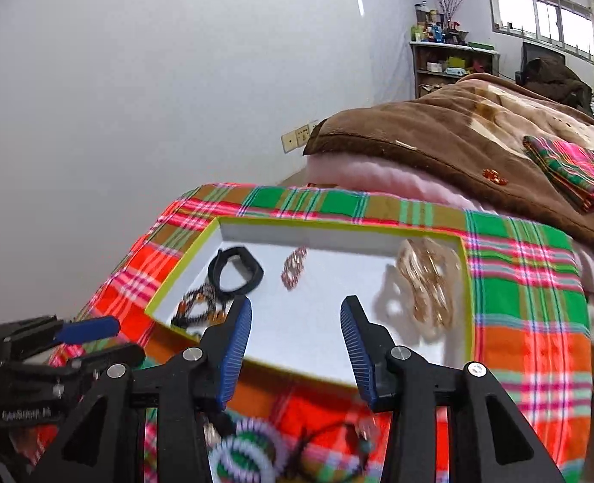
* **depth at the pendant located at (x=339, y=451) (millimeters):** 137
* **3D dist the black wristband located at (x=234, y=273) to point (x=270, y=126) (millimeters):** 982
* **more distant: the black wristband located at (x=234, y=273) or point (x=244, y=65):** point (x=244, y=65)
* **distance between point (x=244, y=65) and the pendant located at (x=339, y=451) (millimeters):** 1147
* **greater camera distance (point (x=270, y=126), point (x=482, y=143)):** point (x=270, y=126)
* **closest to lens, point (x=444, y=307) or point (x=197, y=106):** point (x=444, y=307)
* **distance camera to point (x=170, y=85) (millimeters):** 720
